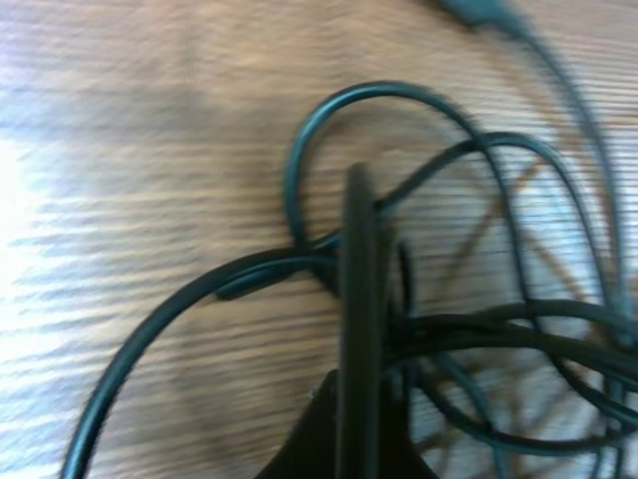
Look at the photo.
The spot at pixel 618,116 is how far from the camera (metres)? I'd say 0.135 metres.
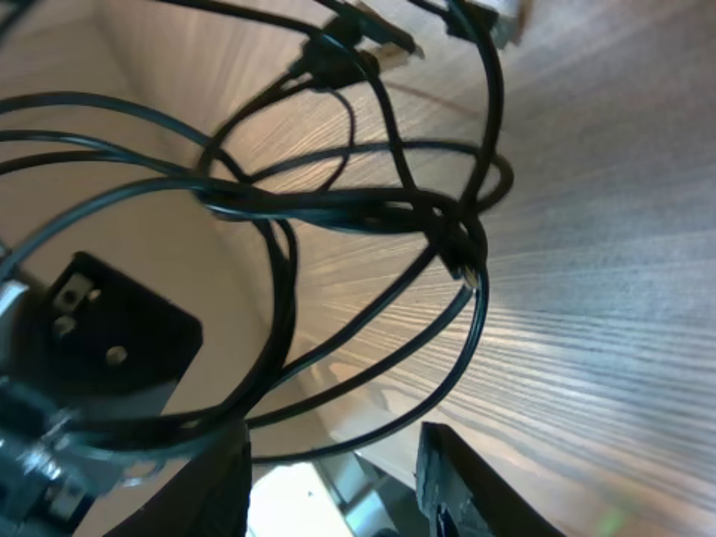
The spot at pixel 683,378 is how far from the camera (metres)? I'd say 0.227 metres.
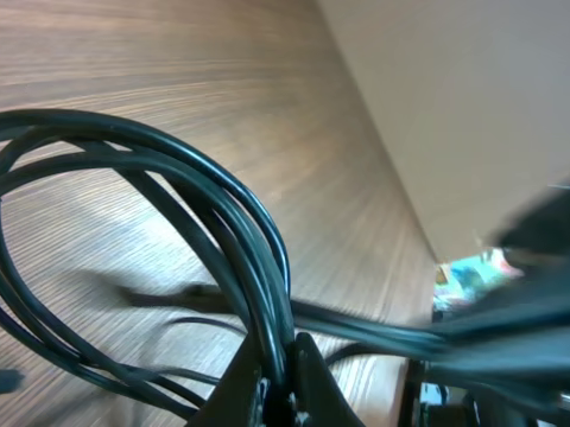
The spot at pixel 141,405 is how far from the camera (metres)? I'd say 0.237 metres.
